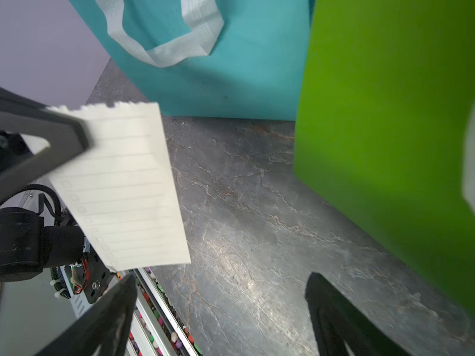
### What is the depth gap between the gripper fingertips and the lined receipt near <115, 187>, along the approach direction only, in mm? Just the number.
40

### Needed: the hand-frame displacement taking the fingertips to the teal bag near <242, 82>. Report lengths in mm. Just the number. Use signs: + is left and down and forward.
[-20, -74, 163]

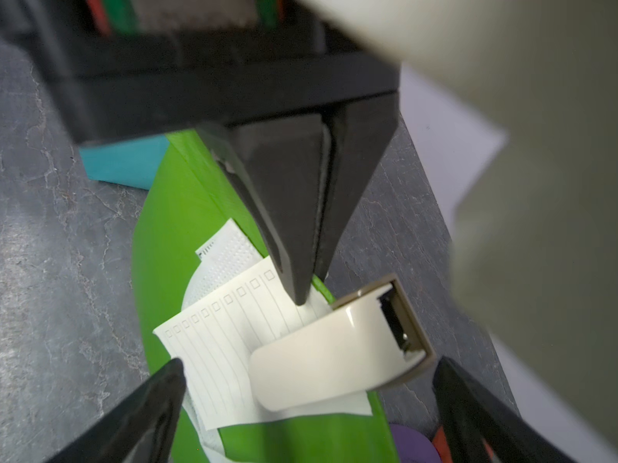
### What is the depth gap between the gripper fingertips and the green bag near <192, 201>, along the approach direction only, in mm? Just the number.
60

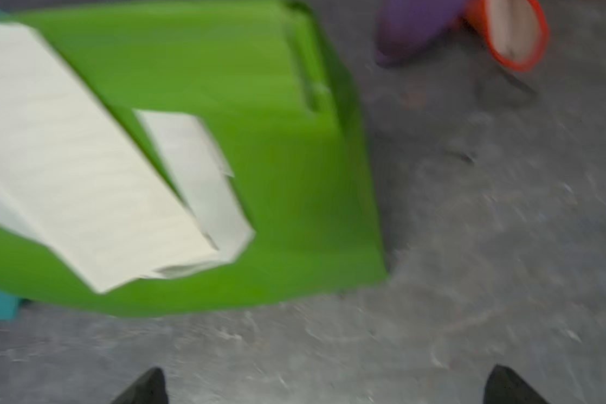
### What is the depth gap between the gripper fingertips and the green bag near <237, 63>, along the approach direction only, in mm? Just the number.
52

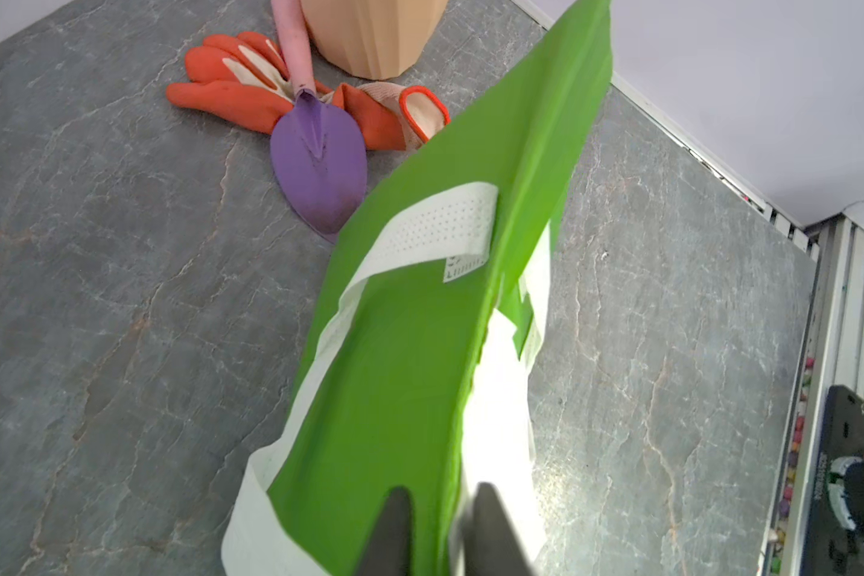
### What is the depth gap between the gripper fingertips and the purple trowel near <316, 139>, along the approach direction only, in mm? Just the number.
258

